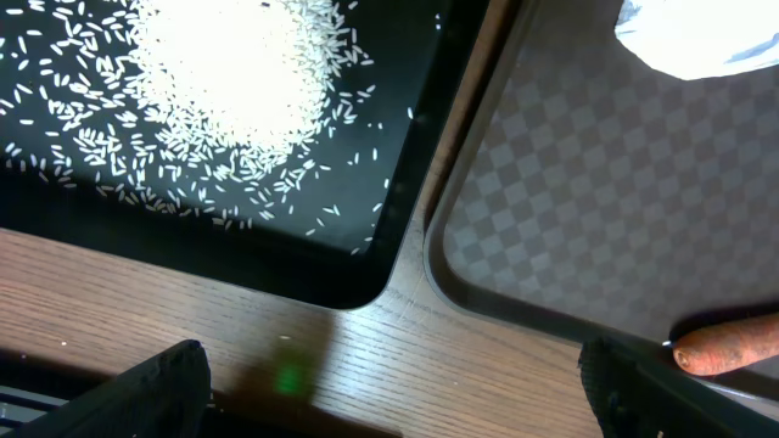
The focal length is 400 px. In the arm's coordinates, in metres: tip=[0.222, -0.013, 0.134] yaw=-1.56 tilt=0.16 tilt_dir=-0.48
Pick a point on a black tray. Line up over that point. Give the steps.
Black tray: at (280, 262)
Spot straight below the gripper: (373, 201)
Error right in the picture ≈ -0.054 m
Error up in the picture ≈ -0.035 m
Picture right, in the arm's axes = (cos(yaw), sin(yaw)) = (cos(-1.56), sin(-1.56)) = (0.011, -1.000)
Picture up, in the arm's axes = (-sin(yaw), cos(yaw)) = (1.000, 0.011)
Move = error right × picture right + error up × picture up = -0.054 × (0.011, -1.000) + (-0.035) × (1.000, 0.011) = (-0.036, 0.054) m
New position = tip + move = (0.222, -0.013) + (-0.036, 0.054) = (0.186, 0.041) m
Length of the move = √((-0.036)² + 0.054²) = 0.065 m
Lined up before moving (within 0.02 m)? 0.065 ≥ 0.02, so no
